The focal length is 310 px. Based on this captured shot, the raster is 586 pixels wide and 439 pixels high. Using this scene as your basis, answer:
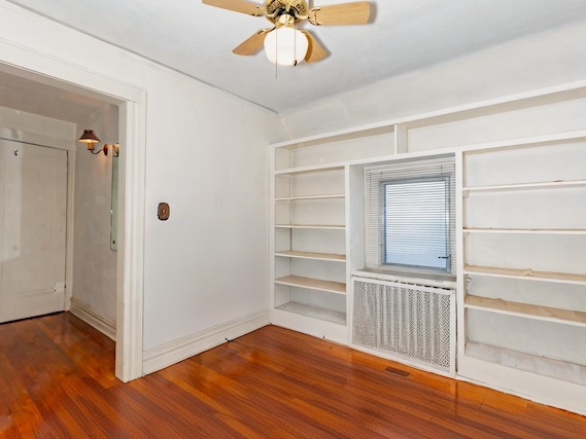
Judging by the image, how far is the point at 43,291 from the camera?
3933 millimetres

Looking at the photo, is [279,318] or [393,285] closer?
[393,285]

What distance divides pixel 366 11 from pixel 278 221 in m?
2.45

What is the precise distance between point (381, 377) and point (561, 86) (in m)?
2.45

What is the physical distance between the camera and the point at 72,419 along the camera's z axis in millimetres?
1913

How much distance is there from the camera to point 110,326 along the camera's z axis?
3.29m

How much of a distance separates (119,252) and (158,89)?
138 cm

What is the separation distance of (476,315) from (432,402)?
970 mm

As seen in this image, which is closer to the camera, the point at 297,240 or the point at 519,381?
the point at 519,381

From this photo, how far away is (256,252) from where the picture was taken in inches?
138

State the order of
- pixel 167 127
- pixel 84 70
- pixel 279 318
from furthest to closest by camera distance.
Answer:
pixel 279 318, pixel 167 127, pixel 84 70

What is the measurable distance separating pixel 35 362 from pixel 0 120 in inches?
111

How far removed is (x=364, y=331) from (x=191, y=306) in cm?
164

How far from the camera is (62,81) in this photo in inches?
80.7

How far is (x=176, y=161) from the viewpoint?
2712mm

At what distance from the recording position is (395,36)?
2168 mm

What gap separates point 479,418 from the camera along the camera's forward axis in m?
1.94

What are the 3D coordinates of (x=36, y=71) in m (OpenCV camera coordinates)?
(-1.61, -0.93, 1.92)

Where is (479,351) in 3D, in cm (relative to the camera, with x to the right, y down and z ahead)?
(152, 108, 251)

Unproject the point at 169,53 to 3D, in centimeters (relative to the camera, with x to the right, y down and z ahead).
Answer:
(-98, -131, 242)

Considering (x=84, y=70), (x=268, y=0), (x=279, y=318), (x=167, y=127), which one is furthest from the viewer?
(x=279, y=318)

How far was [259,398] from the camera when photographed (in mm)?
2159

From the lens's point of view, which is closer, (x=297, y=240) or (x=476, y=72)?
(x=476, y=72)
